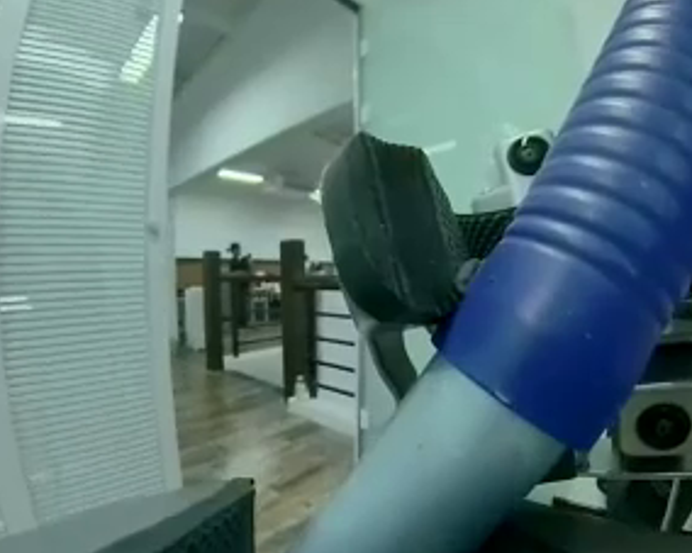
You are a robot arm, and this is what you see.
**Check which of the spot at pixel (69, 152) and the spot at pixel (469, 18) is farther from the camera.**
The spot at pixel (469, 18)

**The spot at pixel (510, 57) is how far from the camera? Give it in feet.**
Around 4.1 feet

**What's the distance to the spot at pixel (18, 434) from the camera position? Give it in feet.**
Around 2.3 feet

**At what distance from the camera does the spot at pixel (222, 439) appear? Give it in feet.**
Around 7.0 feet

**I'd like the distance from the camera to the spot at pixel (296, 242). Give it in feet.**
Around 9.3 feet

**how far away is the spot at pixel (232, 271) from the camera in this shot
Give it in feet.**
Around 13.7 feet

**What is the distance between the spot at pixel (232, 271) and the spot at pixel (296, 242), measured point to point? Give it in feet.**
Around 5.4 feet

